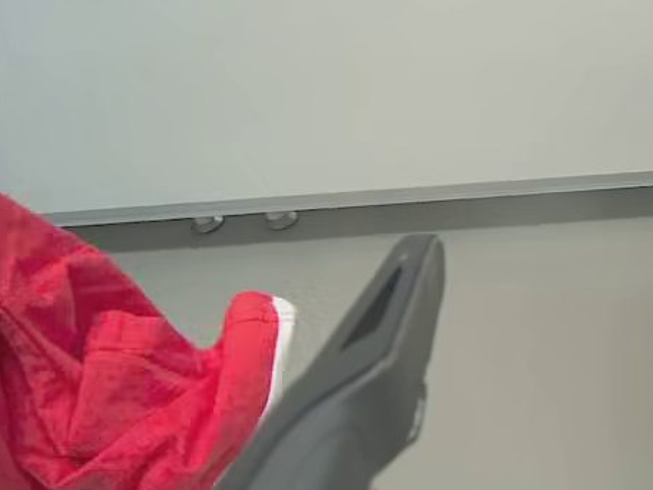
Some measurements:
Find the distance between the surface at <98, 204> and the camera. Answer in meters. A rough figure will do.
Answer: 0.95
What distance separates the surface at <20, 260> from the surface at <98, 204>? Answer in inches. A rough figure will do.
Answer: 26
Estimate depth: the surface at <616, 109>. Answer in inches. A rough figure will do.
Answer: 27
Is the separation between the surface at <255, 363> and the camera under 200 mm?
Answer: no
